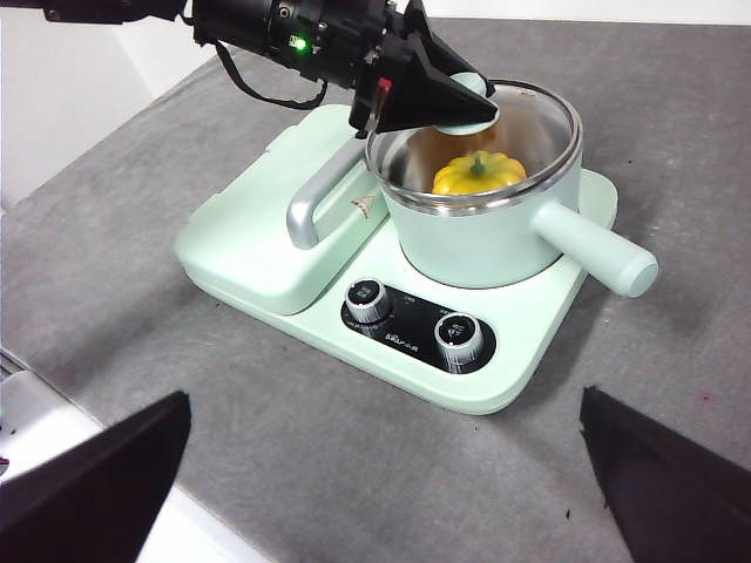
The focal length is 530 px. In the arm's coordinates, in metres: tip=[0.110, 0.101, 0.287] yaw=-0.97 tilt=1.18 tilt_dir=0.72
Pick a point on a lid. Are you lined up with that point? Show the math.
Lid: pixel (541, 117)
Spot straight below the gripper: below the image
Gap right in the image ≈ 0.090 m
Gap up in the image ≈ 0.319 m
Image right, in the arm's axes = (cos(yaw), sin(yaw)) = (cos(-0.97), sin(-0.97)) = (0.565, -0.825)
Image up, in the arm's axes = (-sin(yaw), cos(yaw)) = (0.825, 0.565)
Move = gap right × image right + gap up × image up = 0.090 × (0.565, -0.825) + 0.319 × (0.825, 0.565) = (0.314, 0.106) m
Target = tip + move = (0.110, 0.101) + (0.314, 0.106) = (0.424, 0.207) m
Distance to move = √(0.314² + 0.106²) = 0.331 m
Lined up (within 0.02 m)? 0.331 ≥ 0.02, so no
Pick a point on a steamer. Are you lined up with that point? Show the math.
Steamer: pixel (494, 242)
Spot straight below the gripper: below the image
Gap right in the image ≈ 0.036 m
Gap up in the image ≈ 0.222 m
Image right, in the arm's axes = (cos(yaw), sin(yaw)) = (cos(-0.97), sin(-0.97)) = (0.565, -0.825)
Image up, in the arm's axes = (-sin(yaw), cos(yaw)) = (0.825, 0.565)
Move = gap right × image right + gap up × image up = 0.036 × (0.565, -0.825) + 0.222 × (0.825, 0.565) = (0.203, 0.096) m
Target = tip + move = (0.110, 0.101) + (0.203, 0.096) = (0.313, 0.197) m
Distance to move = √(0.203² + 0.096²) = 0.225 m
Lined up (within 0.02 m)? 0.225 ≥ 0.02, so no
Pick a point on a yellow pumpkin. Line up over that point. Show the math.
Yellow pumpkin: pixel (479, 175)
Spot straight below the gripper: below the image
Gap right in the image ≈ 0.035 m
Gap up in the image ≈ 0.297 m
Image right, in the arm's axes = (cos(yaw), sin(yaw)) = (cos(-0.97), sin(-0.97)) = (0.565, -0.825)
Image up, in the arm's axes = (-sin(yaw), cos(yaw)) = (0.825, 0.565)
Move = gap right × image right + gap up × image up = 0.035 × (0.565, -0.825) + 0.297 × (0.825, 0.565) = (0.265, 0.139) m
Target = tip + move = (0.110, 0.101) + (0.265, 0.139) = (0.375, 0.240) m
Distance to move = √(0.265² + 0.139²) = 0.299 m
Lined up already (within 0.02 m)? 0.299 ≥ 0.02, so no
